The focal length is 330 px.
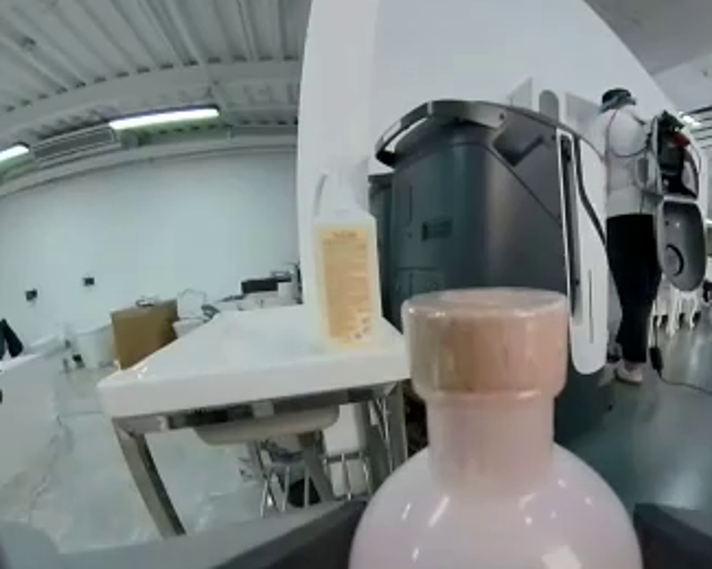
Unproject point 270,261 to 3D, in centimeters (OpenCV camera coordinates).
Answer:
(-105.5, -28.8, 439.4)

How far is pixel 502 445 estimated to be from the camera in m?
0.051

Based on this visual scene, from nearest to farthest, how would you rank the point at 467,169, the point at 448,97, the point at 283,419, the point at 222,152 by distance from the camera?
the point at 283,419 → the point at 467,169 → the point at 448,97 → the point at 222,152

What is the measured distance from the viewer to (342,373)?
0.479 meters

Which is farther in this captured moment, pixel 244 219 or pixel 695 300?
pixel 244 219

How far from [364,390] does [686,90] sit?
7.460 m

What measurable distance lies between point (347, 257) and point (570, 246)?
0.665 meters

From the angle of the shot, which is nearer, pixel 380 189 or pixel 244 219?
pixel 380 189

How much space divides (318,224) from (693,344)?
282.5cm

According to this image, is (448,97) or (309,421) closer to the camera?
(309,421)

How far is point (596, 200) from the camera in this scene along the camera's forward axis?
858 mm

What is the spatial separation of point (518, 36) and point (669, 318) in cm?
272.0

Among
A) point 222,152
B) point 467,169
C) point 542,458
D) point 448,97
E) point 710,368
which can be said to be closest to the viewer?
point 542,458

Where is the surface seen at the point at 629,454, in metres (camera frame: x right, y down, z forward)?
(0.831, 0.539, 0.704)

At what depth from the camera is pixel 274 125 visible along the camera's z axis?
4.138m

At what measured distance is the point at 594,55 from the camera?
81.85 inches

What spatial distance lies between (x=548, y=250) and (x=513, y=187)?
199mm

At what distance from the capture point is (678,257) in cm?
99.1

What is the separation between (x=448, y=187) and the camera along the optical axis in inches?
32.47

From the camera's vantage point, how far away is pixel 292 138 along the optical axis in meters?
4.170

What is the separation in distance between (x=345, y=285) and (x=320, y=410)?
8.35 inches

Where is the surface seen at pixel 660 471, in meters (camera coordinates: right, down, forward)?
(0.847, 0.546, 0.577)

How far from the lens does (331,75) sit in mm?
1159
